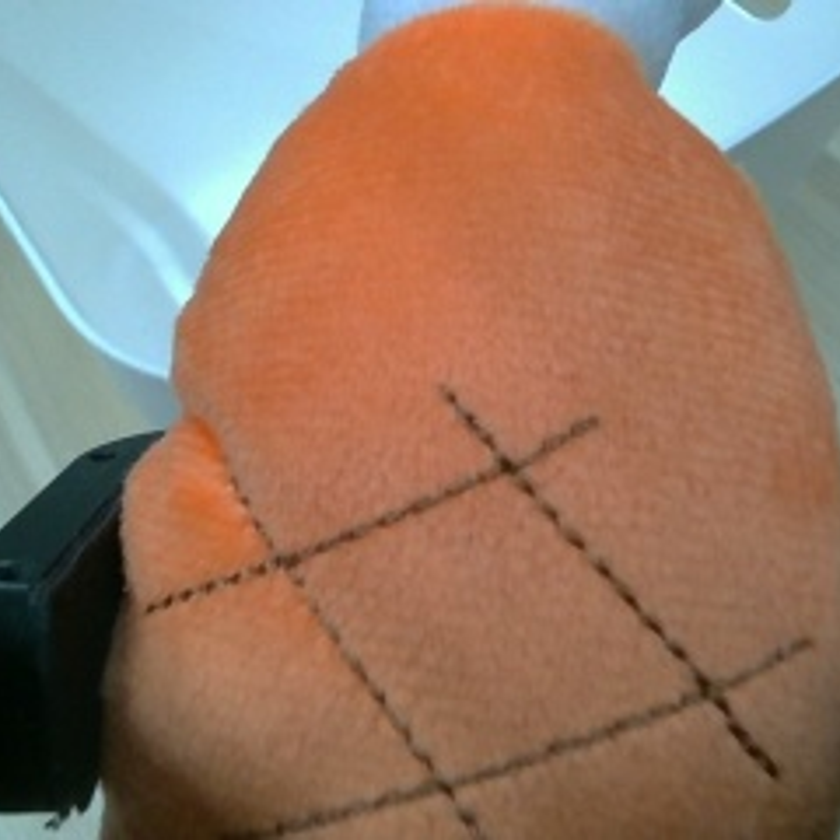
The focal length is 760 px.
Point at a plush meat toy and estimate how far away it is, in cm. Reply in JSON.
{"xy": [495, 621], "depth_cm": 5.9}
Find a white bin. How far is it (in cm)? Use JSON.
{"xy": [113, 103], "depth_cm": 27.9}
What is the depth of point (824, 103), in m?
0.185
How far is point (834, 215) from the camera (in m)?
0.347
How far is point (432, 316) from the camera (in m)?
0.061
